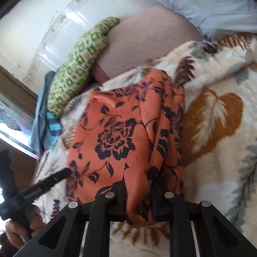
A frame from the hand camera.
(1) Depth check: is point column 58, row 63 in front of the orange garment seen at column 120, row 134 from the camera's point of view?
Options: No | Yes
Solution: No
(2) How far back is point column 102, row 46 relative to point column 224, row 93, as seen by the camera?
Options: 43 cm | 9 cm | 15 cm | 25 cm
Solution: 25 cm
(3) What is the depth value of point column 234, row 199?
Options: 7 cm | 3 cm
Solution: 7 cm
